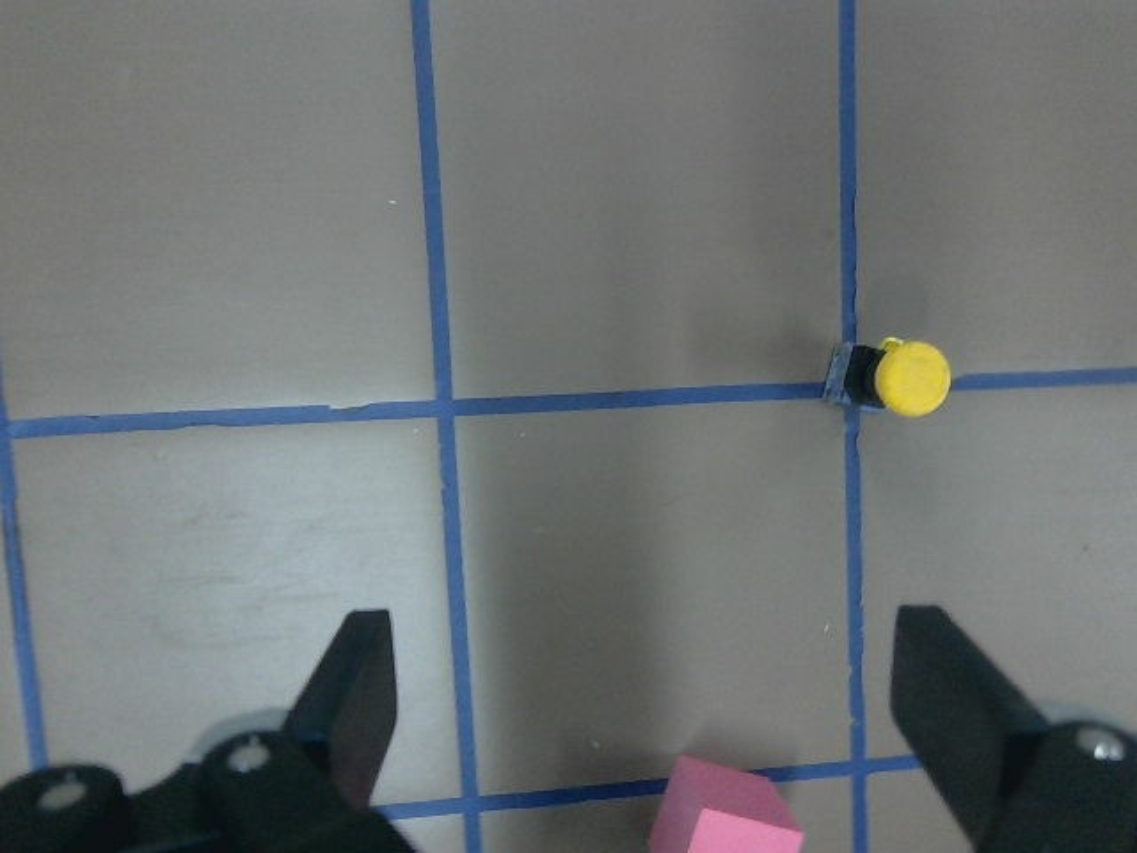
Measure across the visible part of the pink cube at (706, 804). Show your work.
Physical size ≈ 7.1 cm
Edge pixels: (663, 804), (786, 804)
Size in pixels = 786 - 663 = 123 px
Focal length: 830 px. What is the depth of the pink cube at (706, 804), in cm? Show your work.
Distance from the camera = focal length * physical size / size in pixels = 830 * 7.1 / 123 = 47.9 cm
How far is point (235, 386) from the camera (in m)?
0.459
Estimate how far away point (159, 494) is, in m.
0.461
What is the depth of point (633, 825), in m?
0.507
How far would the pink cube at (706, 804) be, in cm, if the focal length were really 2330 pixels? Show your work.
Distance from the camera = focal length * physical size / size in pixels = 2330 * 7.1 / 123 = 134.5 cm
